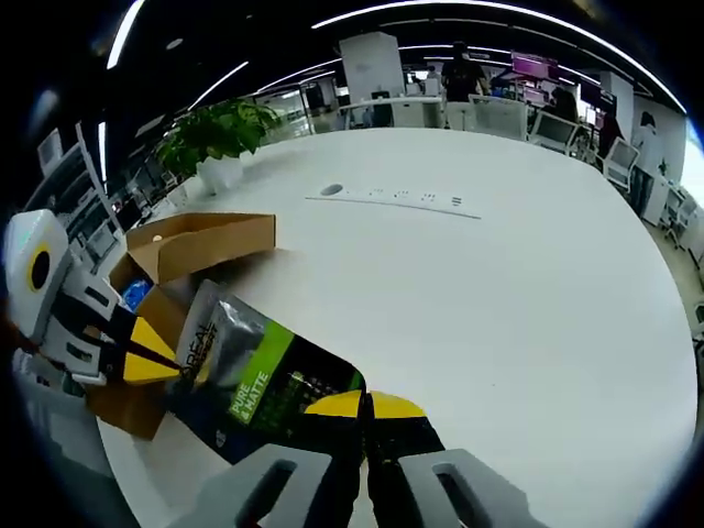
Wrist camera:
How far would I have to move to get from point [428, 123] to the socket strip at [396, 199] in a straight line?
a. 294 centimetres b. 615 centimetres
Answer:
a
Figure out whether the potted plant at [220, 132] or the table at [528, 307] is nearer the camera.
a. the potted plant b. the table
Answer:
b
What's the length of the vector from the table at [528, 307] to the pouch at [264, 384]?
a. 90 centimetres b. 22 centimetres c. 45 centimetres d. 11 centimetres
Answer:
b
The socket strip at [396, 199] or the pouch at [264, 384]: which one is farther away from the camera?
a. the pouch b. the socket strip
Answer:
b
